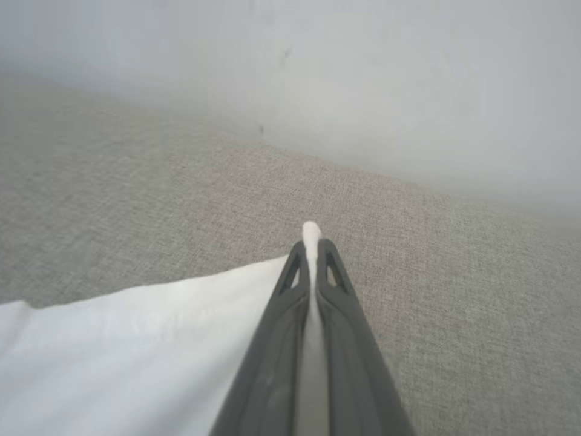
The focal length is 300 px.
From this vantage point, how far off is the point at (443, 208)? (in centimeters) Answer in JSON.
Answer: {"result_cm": 17.3}
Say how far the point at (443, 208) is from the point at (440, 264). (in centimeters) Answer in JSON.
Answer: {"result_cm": 4.9}
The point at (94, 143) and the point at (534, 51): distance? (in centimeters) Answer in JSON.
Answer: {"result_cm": 33.3}
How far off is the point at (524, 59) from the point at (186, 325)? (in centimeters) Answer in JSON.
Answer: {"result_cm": 31.6}
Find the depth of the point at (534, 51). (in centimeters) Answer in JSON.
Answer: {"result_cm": 22.7}
